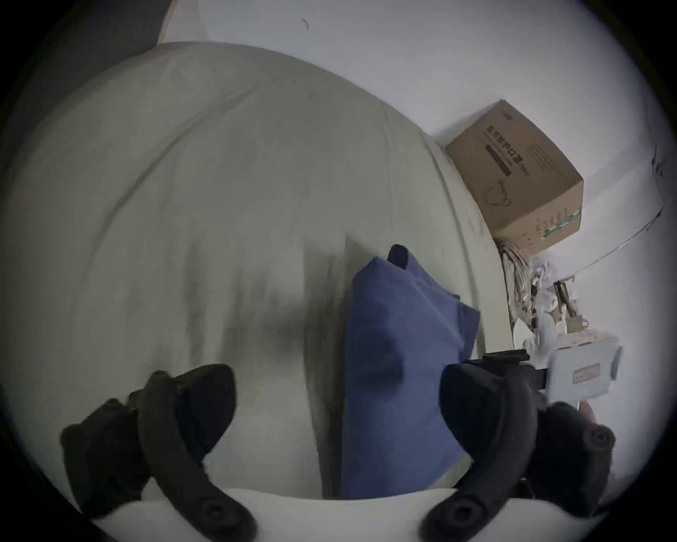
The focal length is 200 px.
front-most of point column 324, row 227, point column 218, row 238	Point column 218, row 238.
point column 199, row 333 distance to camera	9.7cm.
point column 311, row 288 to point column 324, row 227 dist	6.1cm.
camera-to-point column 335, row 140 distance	26.0cm.
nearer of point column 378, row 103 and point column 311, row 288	Point column 311, row 288.
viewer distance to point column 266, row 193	16.0cm.
